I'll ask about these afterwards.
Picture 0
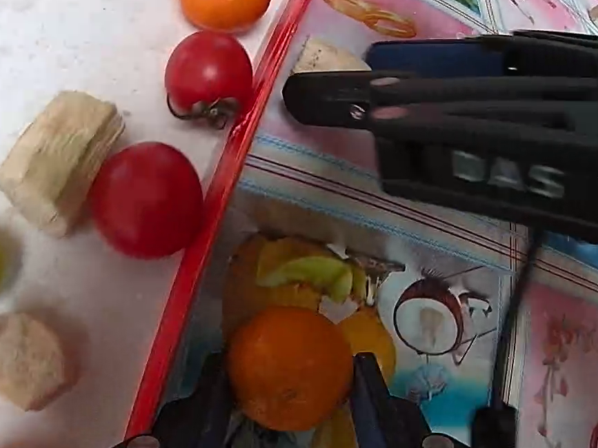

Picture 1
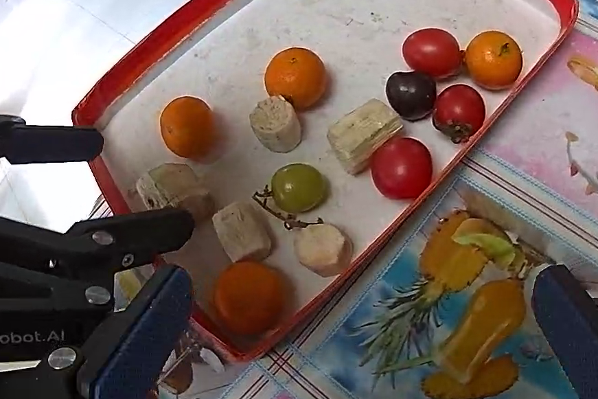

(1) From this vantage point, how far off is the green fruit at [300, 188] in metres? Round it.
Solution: approx. 0.21m
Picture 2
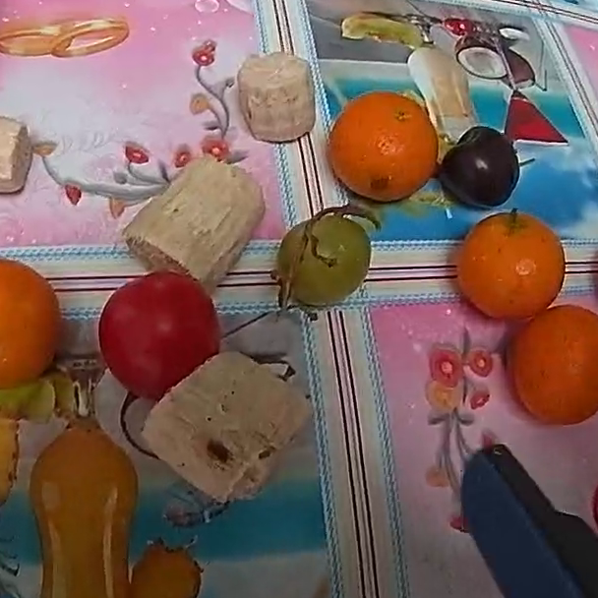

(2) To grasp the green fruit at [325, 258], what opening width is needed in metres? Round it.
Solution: approx. 0.03m
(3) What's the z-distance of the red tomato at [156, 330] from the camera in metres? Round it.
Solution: approx. 0.15m
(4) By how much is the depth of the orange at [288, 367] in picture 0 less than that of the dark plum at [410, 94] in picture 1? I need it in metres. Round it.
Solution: 0.13m
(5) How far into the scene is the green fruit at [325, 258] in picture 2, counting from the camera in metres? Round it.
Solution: approx. 0.16m
